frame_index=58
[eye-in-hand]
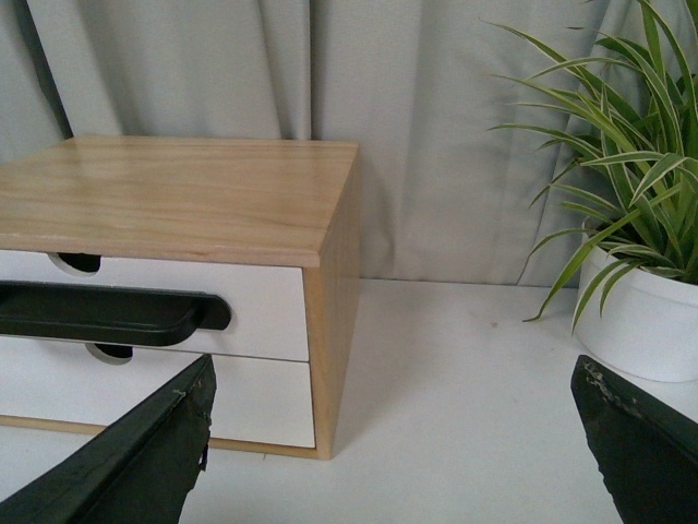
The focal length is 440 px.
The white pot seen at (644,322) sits 43.5 centimeters from the camera.
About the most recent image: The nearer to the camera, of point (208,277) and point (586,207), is point (208,277).
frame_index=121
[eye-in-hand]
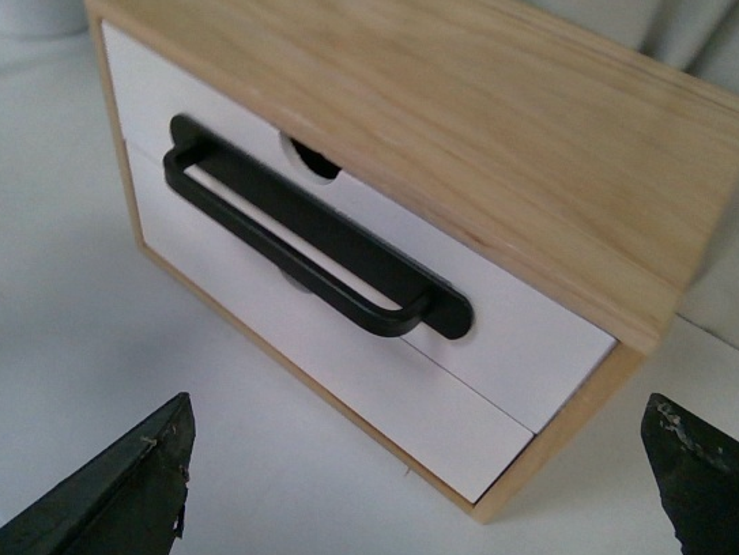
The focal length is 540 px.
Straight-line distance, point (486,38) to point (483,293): 21.1 centimeters.
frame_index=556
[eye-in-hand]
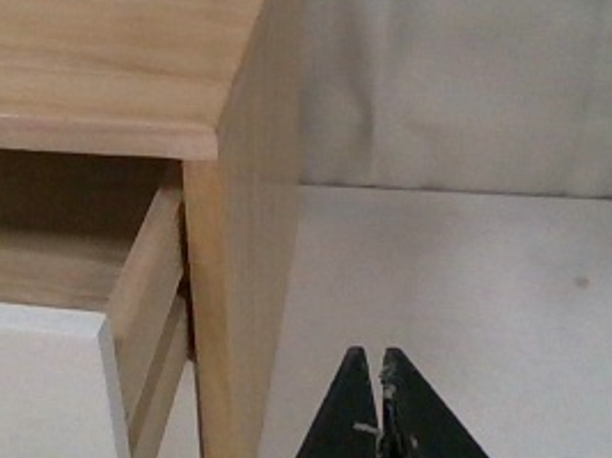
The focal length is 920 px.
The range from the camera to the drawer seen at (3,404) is 23.0 centimeters.
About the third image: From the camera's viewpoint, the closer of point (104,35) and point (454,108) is point (104,35).
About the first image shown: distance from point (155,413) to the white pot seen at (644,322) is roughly 48.8 centimeters
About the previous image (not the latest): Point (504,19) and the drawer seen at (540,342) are 27.2 centimeters apart.
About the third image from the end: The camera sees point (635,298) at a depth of 42.7 centimeters.
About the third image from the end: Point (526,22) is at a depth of 45.3 centimeters.
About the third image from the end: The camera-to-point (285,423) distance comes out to 36.4 centimeters.
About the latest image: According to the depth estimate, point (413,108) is 60.3 centimeters from the camera.
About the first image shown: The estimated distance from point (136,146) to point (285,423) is 35.9 centimeters.
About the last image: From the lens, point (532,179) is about 63.6 centimeters away.
